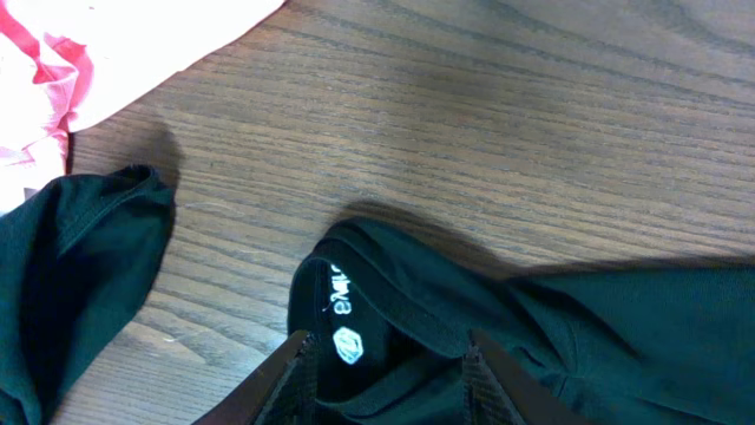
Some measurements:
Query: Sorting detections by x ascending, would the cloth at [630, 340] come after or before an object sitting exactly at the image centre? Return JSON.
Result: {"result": "after"}
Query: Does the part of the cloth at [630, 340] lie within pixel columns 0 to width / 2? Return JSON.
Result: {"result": "no"}
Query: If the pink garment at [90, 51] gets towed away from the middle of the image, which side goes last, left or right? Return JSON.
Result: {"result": "right"}
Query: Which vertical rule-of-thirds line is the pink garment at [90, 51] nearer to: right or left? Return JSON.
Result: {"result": "left"}
